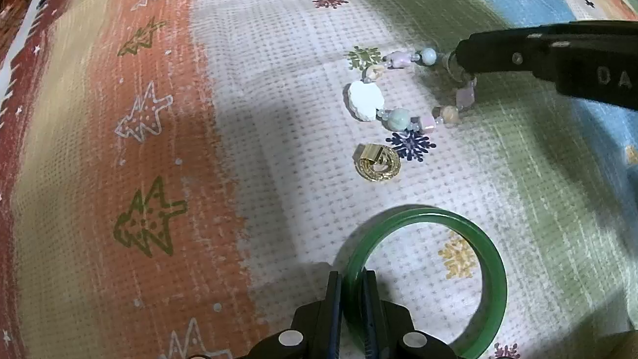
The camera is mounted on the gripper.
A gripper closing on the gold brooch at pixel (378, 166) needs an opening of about 2.2 centimeters.
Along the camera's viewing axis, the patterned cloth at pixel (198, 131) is 13.5 centimeters out.
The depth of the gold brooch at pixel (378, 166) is 13.7 centimeters.
